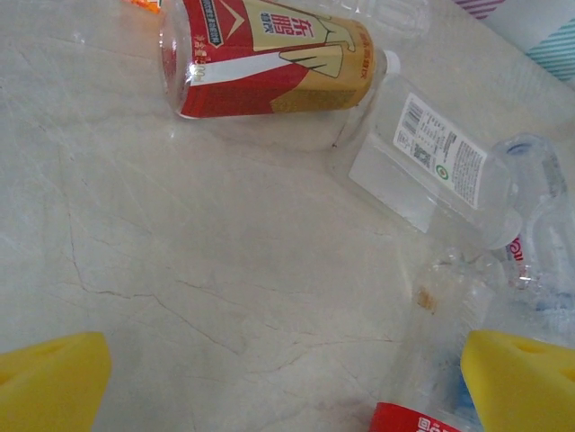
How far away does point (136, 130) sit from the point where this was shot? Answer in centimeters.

22.3 centimeters

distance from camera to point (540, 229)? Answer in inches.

11.9 inches

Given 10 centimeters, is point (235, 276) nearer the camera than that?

no

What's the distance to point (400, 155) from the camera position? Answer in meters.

0.241 meters

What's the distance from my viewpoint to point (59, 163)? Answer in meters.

0.199 meters

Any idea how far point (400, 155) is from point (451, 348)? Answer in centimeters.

15.7 centimeters

